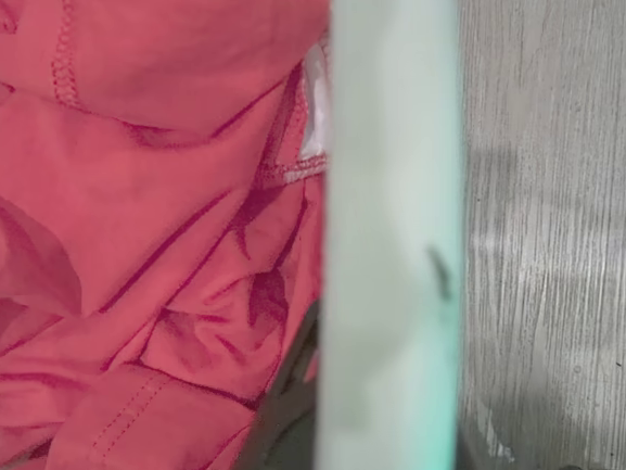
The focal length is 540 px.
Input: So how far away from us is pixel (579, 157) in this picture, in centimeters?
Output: 34 cm.
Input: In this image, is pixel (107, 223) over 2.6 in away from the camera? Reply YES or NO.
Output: YES.
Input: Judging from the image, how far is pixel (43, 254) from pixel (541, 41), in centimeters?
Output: 32 cm.
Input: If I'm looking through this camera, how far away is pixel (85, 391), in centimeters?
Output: 16 cm.
